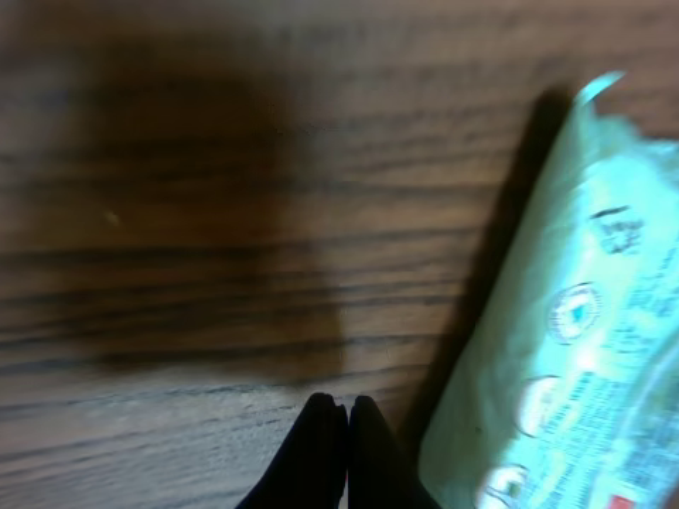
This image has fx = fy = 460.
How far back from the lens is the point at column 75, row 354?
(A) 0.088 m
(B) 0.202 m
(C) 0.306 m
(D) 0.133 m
(A)
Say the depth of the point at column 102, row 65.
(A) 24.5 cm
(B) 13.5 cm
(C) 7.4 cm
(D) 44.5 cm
(C)
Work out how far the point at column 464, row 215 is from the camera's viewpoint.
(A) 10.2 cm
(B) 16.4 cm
(A)
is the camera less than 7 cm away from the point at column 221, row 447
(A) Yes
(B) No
(B)
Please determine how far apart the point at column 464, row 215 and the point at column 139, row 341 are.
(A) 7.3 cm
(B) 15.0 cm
(A)
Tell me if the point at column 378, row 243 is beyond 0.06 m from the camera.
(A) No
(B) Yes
(B)
